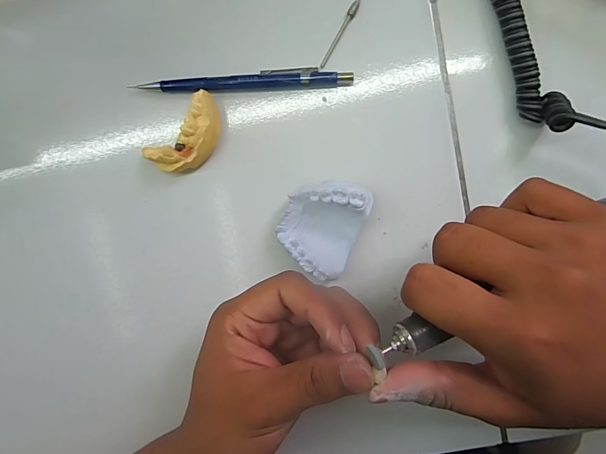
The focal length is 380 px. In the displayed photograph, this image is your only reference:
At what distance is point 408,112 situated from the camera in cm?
24.0

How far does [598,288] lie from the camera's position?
0.131 metres

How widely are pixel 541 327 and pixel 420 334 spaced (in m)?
0.045

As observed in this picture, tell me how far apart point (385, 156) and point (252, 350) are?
146 millimetres

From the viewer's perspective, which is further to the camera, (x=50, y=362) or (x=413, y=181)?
(x=50, y=362)

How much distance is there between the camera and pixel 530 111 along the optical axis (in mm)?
220

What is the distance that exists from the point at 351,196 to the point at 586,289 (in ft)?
0.422

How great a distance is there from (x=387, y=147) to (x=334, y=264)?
85 millimetres

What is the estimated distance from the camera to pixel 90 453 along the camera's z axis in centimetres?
37.1

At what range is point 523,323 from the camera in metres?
0.134

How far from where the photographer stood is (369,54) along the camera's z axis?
0.237 m

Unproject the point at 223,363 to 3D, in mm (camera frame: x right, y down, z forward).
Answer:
(-38, 67, 187)

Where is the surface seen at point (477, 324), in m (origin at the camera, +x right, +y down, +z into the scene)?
(0.068, 0.038, 0.142)

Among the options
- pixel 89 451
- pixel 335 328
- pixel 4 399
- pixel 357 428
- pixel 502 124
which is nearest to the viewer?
pixel 335 328

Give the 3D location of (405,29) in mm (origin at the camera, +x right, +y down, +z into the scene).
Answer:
(65, -124, 233)

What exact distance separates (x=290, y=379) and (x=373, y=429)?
0.131 m

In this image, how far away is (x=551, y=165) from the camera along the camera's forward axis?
0.231 m

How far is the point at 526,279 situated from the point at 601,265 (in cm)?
2.8

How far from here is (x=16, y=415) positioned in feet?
1.106

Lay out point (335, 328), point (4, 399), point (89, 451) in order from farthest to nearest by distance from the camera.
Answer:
point (89, 451), point (4, 399), point (335, 328)

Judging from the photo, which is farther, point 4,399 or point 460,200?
point 4,399

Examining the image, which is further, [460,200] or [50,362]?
[50,362]

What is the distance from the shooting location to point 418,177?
24.5 centimetres
